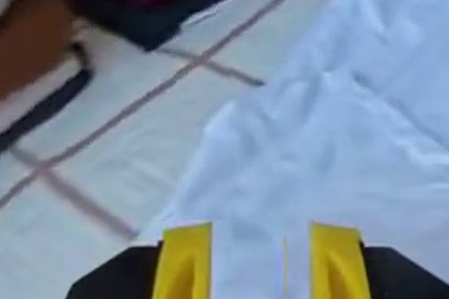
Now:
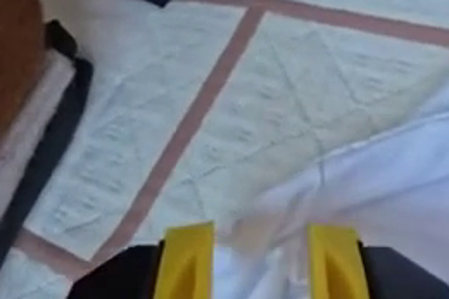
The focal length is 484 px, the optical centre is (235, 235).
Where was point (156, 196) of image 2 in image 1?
[92, 142]
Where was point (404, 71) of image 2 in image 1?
[253, 108]
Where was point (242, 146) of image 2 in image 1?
[148, 127]
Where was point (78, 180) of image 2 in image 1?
[56, 128]
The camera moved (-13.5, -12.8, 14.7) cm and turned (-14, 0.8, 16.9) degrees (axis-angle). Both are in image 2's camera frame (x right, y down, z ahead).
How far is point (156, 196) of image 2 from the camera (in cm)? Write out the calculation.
Match in image 1: (92, 142)
Lens distortion: too large to triangulate
Estimated depth ≈ 27.2 cm
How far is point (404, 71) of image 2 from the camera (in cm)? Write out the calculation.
Match in image 1: (253, 108)
Lens distortion: too large to triangulate
Estimated depth ≈ 25.4 cm
